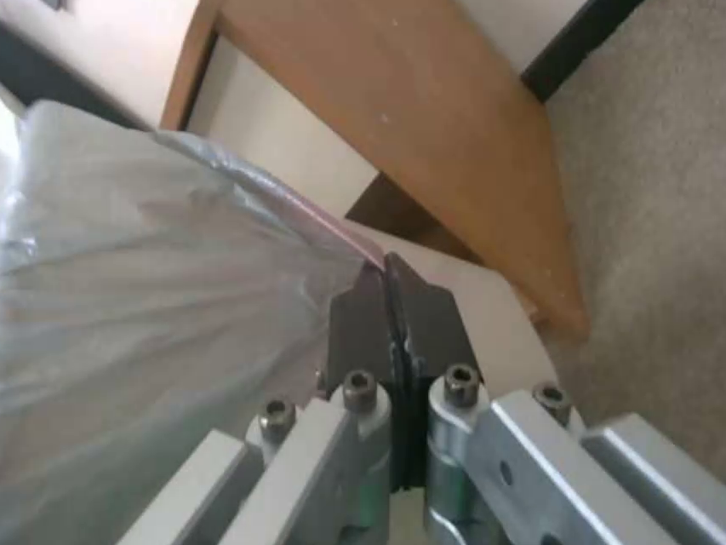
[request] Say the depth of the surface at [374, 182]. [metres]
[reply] Roughly 0.364 metres
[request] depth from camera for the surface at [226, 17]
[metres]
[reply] Roughly 0.287 metres
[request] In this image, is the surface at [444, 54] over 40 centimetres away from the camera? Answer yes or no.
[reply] Yes
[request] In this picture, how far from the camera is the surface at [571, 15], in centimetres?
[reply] Roughly 58.2 centimetres
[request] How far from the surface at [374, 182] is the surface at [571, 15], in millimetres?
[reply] Roughly 412 millimetres
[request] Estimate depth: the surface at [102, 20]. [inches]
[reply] Roughly 25.5 inches
